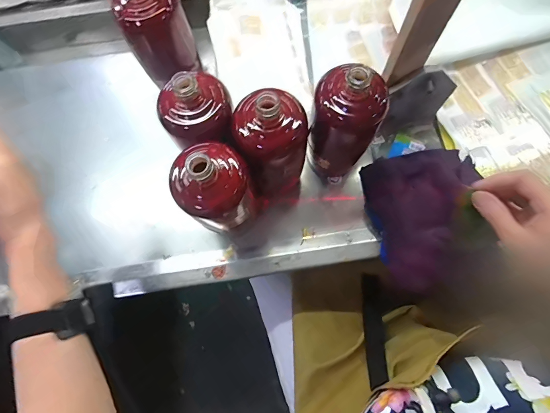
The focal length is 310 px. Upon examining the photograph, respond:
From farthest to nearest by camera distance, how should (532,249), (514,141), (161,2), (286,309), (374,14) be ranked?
(286,309) > (374,14) > (514,141) > (161,2) > (532,249)

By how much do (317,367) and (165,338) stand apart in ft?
2.418

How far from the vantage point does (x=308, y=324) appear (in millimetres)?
539

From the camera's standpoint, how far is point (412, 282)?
0.394 meters

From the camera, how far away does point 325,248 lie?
449 millimetres

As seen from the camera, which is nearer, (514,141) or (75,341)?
(75,341)

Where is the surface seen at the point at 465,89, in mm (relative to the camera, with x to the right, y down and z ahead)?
(308, -188, 503)

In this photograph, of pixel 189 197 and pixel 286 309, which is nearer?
pixel 189 197

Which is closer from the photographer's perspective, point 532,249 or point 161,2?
point 532,249

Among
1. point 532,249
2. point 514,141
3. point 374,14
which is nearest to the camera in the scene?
point 532,249

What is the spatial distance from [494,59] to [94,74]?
682 millimetres

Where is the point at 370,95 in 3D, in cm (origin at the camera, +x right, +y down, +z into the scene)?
(10.2, -11.8, 33.3)

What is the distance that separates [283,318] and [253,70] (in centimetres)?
46.1

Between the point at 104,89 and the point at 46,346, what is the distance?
454mm

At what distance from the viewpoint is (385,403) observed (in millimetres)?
269

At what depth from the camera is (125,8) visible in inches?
14.76

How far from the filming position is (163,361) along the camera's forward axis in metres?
1.050

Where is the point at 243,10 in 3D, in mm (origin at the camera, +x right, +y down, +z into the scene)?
(-53, -330, 533)

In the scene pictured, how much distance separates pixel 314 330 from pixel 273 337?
0.112 m

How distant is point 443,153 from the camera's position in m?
0.474

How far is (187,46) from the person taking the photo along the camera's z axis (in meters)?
0.447

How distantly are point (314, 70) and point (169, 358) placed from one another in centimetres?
101.5

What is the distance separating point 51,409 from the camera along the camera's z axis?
0.273 m
